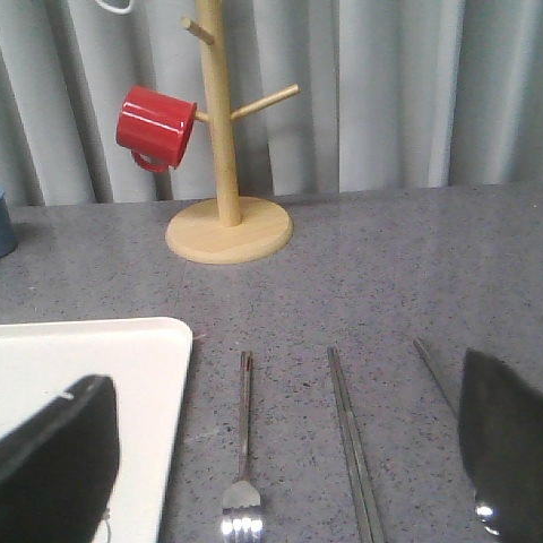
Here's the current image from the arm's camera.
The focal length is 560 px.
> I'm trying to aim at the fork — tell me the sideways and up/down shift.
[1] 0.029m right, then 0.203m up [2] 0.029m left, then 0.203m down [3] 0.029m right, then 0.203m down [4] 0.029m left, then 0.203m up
2
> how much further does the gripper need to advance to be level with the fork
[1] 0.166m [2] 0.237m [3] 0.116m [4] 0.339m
1
